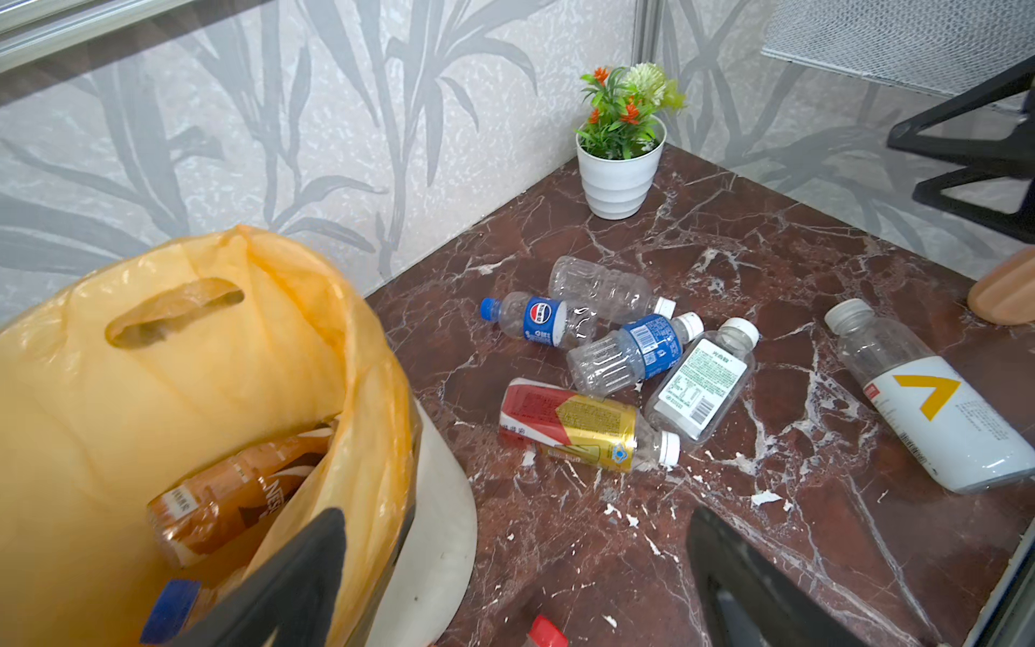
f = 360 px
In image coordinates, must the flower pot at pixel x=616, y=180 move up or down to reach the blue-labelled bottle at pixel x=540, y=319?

Down

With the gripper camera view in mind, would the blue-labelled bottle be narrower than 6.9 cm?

Yes

